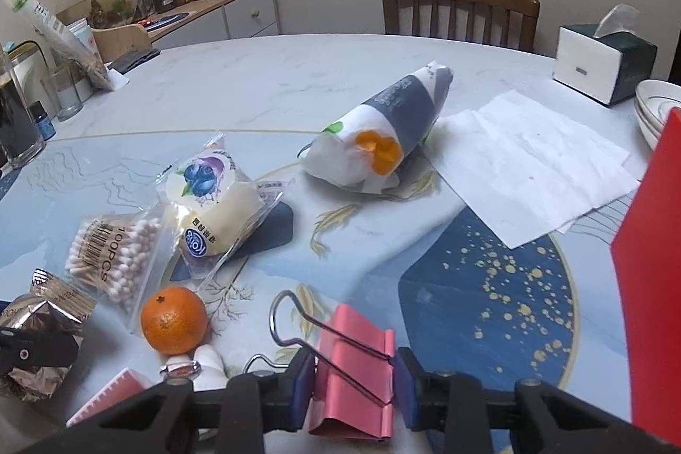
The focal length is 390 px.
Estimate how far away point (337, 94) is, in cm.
38.5
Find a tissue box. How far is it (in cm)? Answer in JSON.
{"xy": [605, 68], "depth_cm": 33.3}
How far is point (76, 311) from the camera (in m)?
0.173
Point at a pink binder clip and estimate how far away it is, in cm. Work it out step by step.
Location: (353, 377)
Opposite edges: (329, 436), (332, 315)
Size in the image = √((332 - 329)² + (436 - 315)²) = 121 px
True size ≈ 4.5 cm
Distance from the camera = focal length × true size / size in the image = 390 × 4.5 / 121 = 14.5 cm
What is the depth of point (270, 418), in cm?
9.6
